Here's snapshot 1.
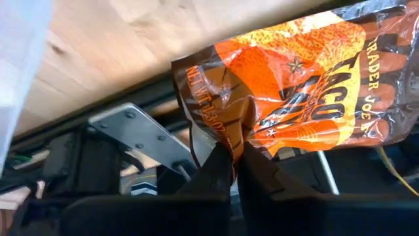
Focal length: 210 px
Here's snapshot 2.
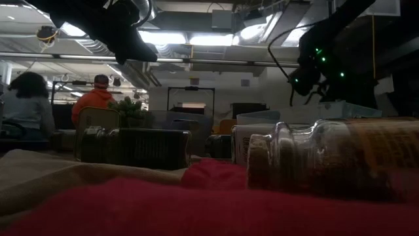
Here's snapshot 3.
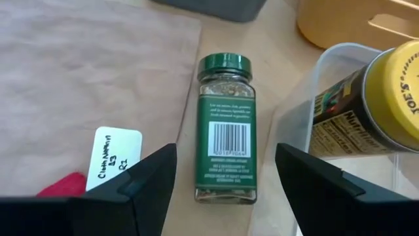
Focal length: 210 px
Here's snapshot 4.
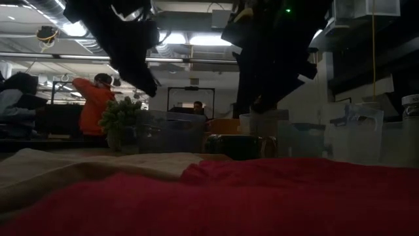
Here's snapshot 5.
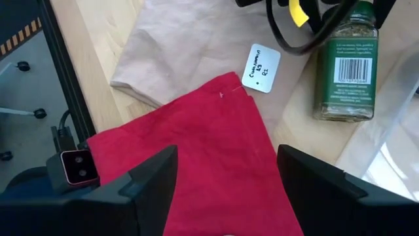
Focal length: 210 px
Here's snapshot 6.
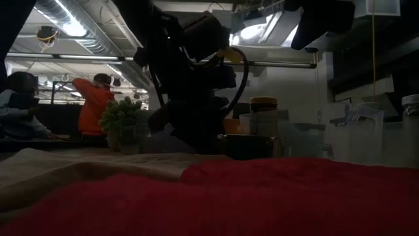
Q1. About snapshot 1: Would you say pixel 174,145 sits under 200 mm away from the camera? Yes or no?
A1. No.

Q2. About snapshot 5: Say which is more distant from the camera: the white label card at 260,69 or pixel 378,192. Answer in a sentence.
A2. Seen from the camera, of the white label card at 260,69 and pixel 378,192 the further one is the white label card at 260,69.

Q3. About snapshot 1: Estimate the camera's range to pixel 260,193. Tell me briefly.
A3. The z-distance from the camera to pixel 260,193 is 66 mm.

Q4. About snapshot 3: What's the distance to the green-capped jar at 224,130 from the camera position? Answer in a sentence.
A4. From where the picture was taken, the green-capped jar at 224,130 is about 145 mm away.

